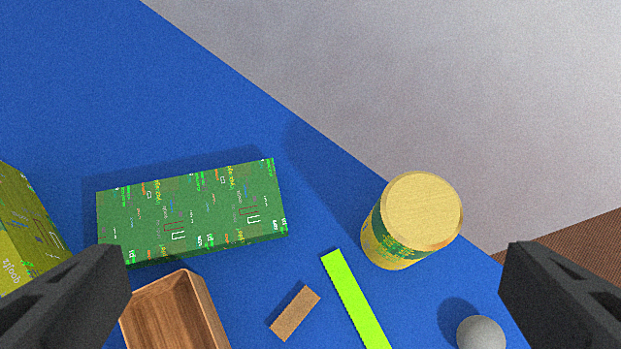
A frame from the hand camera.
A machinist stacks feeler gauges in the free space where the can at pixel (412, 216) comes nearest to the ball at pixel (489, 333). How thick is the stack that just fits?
7 cm
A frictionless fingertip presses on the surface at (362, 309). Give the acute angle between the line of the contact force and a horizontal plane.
90 deg
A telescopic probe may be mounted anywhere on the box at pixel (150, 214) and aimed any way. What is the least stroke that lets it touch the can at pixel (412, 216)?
8 cm
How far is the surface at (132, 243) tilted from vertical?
90 deg
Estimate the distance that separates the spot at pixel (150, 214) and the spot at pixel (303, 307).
18 cm
